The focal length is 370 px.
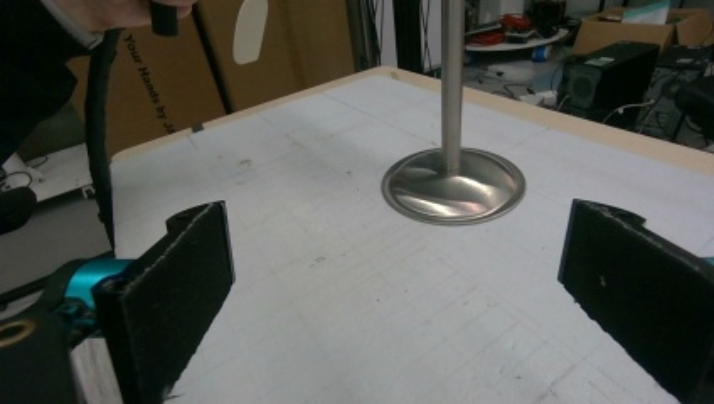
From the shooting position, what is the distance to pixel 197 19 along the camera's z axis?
1.618 meters

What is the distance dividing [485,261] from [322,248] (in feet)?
0.462

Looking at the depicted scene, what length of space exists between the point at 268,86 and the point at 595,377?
1.849 m

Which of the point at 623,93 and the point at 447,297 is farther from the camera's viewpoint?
the point at 623,93

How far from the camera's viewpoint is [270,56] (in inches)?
69.61

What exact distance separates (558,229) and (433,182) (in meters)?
0.125

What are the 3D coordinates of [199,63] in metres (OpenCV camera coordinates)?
(-0.730, -0.645, 1.696)

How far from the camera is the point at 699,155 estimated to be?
377 millimetres

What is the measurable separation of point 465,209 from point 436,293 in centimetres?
10.2

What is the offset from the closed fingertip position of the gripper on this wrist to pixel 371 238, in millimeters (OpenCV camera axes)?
(5, 27, 224)

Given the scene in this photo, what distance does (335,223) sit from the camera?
14.27 inches

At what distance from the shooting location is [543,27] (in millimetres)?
2874

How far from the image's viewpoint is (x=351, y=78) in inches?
29.52

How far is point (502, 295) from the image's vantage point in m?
0.264

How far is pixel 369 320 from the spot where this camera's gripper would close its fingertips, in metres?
0.169

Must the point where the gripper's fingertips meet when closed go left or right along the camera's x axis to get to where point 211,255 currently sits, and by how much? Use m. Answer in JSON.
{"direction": "left", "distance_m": 0.041}

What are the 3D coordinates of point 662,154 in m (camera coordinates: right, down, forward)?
(0.327, -0.051, 0.387)

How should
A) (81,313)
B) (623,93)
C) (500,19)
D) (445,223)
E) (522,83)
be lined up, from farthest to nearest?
(500,19) > (522,83) > (623,93) > (445,223) > (81,313)

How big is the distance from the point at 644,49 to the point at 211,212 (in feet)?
6.427

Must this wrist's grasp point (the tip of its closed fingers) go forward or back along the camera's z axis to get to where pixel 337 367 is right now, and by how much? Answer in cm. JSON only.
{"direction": "forward", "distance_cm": 12.3}

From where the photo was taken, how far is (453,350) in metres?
0.234

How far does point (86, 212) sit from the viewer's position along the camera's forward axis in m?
1.969

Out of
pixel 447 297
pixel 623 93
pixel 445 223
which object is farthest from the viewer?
pixel 623 93

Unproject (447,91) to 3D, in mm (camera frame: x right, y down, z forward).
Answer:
(83, -100, 333)

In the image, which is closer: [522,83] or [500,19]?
[522,83]

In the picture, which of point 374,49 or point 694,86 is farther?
point 374,49

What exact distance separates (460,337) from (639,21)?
2762 millimetres
